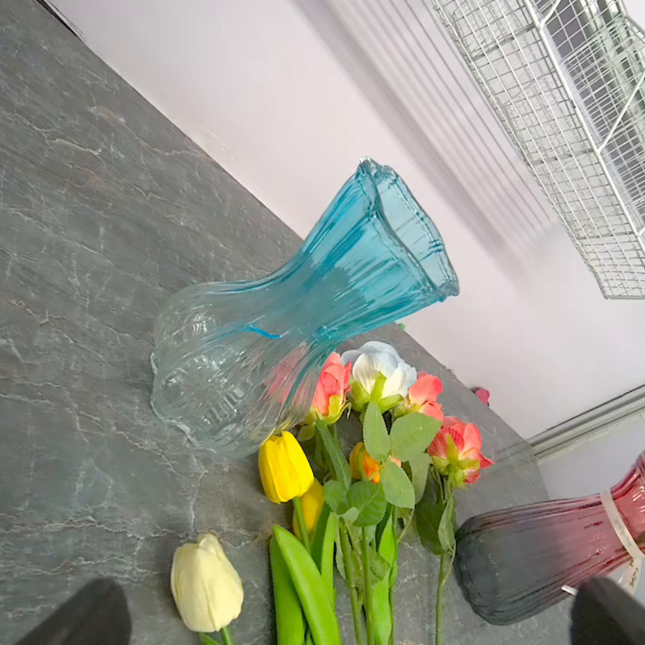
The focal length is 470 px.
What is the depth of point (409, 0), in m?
0.470
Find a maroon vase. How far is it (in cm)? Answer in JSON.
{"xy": [528, 550], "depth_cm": 47.2}
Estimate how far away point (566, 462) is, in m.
0.931
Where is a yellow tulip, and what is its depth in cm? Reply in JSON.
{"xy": [204, 579], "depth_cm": 24.5}
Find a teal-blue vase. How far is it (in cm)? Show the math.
Location: (246, 339)
Endpoints: (157, 414), (429, 220)
Size in the image = √((429 - 157)² + (414 - 220)²) = 334 px
True size ≈ 20.1 cm
Distance from the camera = focal length × true size / size in the image = 470 × 20.1 / 334 = 28.3 cm
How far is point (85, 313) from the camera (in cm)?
30.1
